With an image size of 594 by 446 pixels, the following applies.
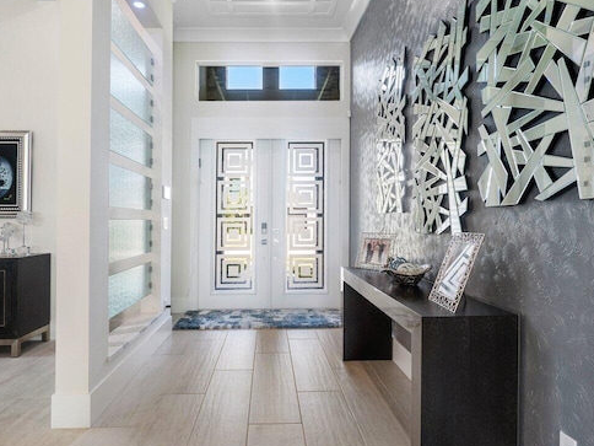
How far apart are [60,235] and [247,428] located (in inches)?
56.2

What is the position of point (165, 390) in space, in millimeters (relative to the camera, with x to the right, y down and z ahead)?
(-855, 1077, 2675)

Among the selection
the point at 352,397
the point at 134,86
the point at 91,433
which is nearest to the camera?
the point at 91,433

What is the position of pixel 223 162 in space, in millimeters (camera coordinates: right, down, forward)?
(-903, -740, 5079)

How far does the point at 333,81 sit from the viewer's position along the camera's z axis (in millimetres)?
5204

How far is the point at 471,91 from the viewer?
6.83 feet

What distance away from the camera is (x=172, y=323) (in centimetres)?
432

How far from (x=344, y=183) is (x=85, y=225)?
133 inches

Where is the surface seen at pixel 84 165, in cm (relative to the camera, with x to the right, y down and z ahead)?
(-116, -31, 219)

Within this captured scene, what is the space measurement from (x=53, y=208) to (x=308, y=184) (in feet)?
9.25

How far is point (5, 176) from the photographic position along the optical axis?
11.9 ft

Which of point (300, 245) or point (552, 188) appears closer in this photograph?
point (552, 188)

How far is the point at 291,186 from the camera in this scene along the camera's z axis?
16.9 feet

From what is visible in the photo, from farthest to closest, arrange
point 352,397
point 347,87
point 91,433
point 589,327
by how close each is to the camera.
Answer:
point 347,87 → point 352,397 → point 91,433 → point 589,327

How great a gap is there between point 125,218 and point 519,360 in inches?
98.4

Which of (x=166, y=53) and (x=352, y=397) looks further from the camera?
(x=166, y=53)

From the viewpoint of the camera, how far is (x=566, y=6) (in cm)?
141

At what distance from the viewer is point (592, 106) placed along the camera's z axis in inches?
51.6

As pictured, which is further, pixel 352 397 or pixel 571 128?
pixel 352 397

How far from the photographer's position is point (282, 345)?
371cm

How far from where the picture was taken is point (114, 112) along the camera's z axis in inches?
110

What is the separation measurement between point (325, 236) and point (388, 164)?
6.24ft

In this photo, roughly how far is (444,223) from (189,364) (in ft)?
6.96
